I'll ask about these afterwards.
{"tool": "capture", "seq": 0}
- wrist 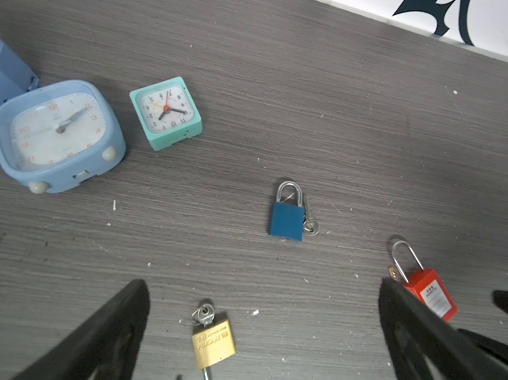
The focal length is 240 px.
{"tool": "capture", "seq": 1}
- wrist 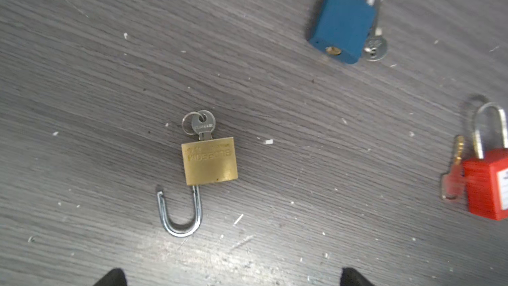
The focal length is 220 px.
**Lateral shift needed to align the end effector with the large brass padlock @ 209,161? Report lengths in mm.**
12 millimetres left

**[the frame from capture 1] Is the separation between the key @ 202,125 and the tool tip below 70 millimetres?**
no

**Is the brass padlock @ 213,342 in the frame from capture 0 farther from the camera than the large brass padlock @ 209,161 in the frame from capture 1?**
yes

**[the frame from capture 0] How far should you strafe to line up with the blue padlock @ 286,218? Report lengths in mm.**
31 millimetres right

